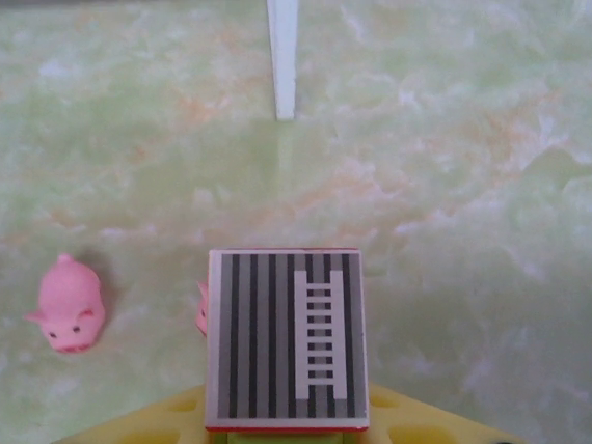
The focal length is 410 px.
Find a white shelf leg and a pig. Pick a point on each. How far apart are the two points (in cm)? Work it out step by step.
White shelf leg: pixel (280, 21), depth: about 20.4 cm
Pig: pixel (69, 316), depth: about 19.9 cm
Difference in the image plane: about 18.3 cm
Depth difference = 20.4 - 19.9 = 0.5 cm
Straight-line distance = sqrt(difference in the image plane^2 + depth difference^2) = sqrt(18.3^2 + 0.5^2) = 18.3 cm
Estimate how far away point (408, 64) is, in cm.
29.5
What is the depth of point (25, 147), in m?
0.270
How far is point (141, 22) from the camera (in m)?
0.315
